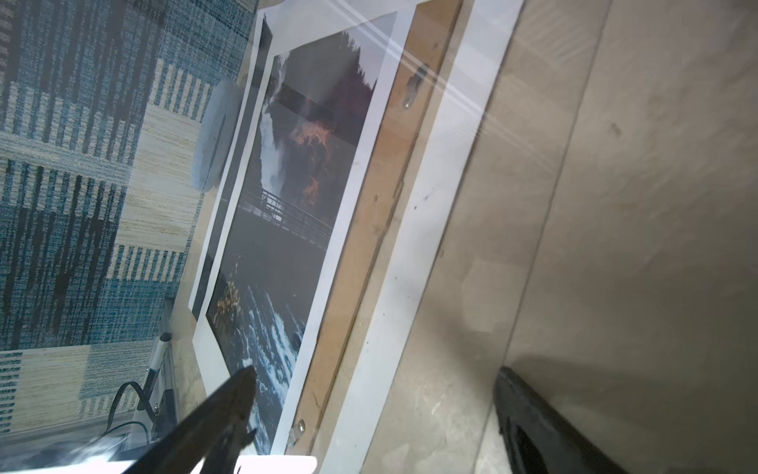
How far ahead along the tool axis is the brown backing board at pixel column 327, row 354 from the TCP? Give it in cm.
5.4 cm along the approach axis.
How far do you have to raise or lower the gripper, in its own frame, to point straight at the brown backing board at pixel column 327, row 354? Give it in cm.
It's 4.9 cm down in the gripper's frame.
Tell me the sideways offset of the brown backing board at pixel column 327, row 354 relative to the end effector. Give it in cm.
Looks like 2.7 cm to the left.
